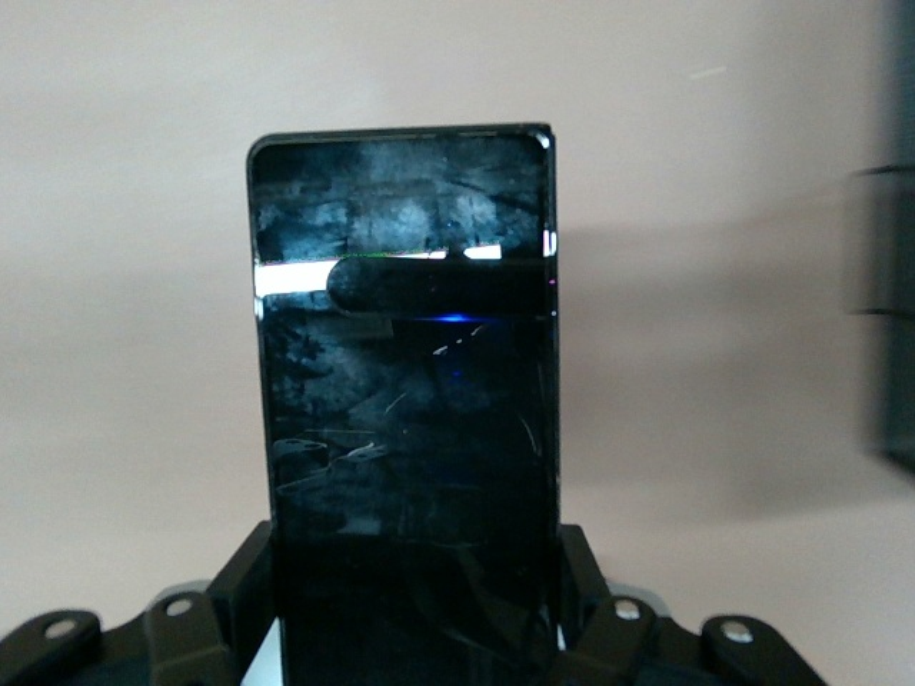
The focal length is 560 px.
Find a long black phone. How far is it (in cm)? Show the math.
Pixel: (405, 242)
Edge pixels: (264, 409), (556, 404)
Size in the image = sqrt((556 - 264)**2 + (409 - 404)**2) = 292 px
Actual size ~ 7.4 cm
Depth = focal length * actual size / size in the image = 560 * 7.4 / 292 = 14.2 cm
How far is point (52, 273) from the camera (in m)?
0.339
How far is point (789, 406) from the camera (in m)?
0.367
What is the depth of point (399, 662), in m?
0.145
